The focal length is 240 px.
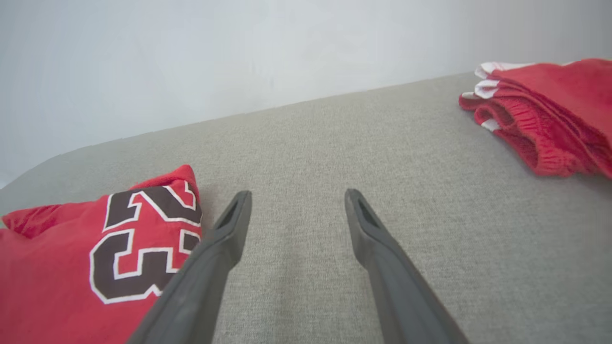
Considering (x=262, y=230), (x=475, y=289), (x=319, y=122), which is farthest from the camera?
(x=319, y=122)

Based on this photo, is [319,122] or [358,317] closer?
[358,317]

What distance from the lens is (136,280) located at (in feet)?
0.47

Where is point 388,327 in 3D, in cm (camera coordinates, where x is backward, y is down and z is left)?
(-6.5, 3.9, -2.4)

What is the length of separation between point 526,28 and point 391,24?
29.0 cm

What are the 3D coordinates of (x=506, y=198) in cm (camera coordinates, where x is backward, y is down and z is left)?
(-16.6, 0.6, -14.9)

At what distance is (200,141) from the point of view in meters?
0.34

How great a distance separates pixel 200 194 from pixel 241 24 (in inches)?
17.33

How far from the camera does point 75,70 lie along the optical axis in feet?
1.82

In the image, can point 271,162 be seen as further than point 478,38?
No

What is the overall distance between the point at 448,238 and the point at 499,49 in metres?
0.58

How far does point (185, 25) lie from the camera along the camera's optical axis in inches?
19.50

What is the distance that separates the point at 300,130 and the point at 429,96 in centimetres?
18.6

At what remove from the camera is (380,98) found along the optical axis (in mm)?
342

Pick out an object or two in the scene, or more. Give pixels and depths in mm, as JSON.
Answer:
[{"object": "jersey", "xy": [90, 258], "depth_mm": 152}]

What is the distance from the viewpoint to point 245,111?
615 millimetres

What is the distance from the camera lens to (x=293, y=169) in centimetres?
24.3

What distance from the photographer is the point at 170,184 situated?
0.614ft
